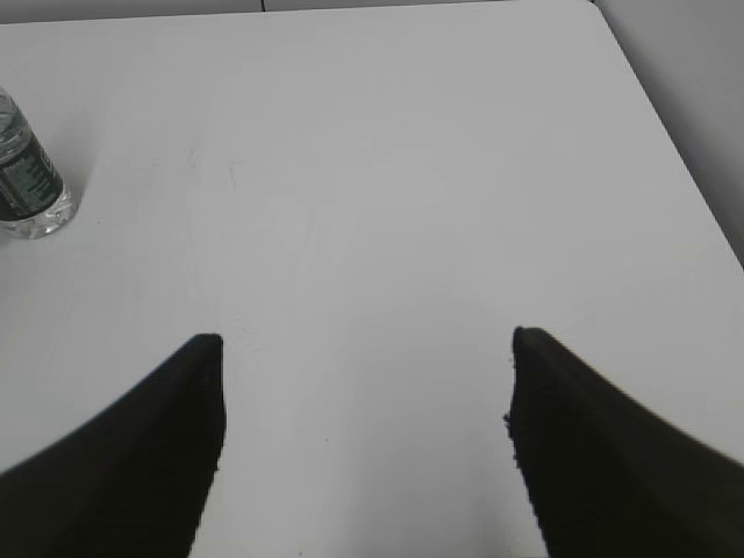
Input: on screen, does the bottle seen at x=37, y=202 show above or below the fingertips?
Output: Above.
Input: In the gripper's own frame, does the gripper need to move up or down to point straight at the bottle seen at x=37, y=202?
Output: Down.
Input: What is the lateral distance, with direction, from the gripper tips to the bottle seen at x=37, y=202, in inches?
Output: Left: 9.4 inches.
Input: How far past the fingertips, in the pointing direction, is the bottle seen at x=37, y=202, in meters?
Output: About 0.308 meters.
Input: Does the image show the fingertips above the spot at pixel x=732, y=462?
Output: Yes.
